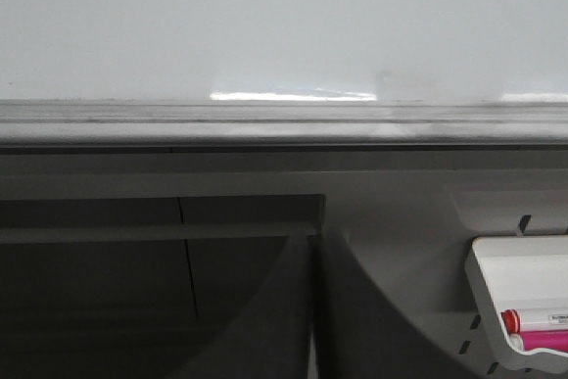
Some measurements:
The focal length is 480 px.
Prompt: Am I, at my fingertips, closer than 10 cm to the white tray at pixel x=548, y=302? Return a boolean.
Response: False

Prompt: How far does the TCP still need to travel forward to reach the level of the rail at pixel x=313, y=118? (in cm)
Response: Approximately 12.1 cm.

